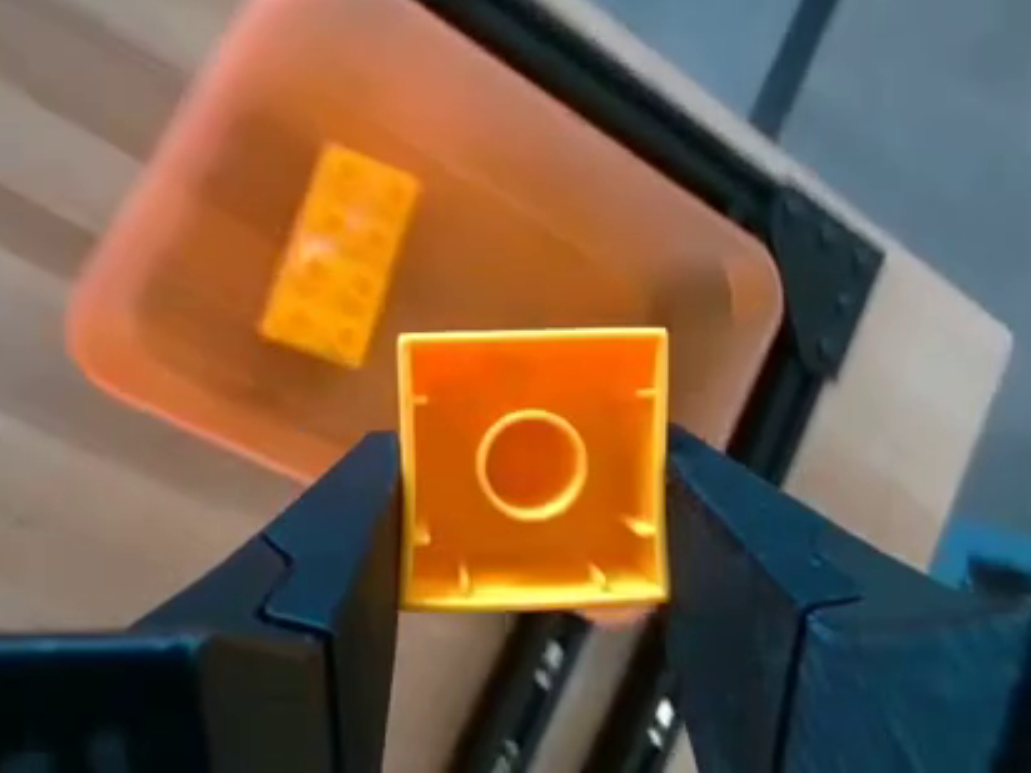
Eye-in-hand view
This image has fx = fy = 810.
the square yellow block width across: 3.0cm
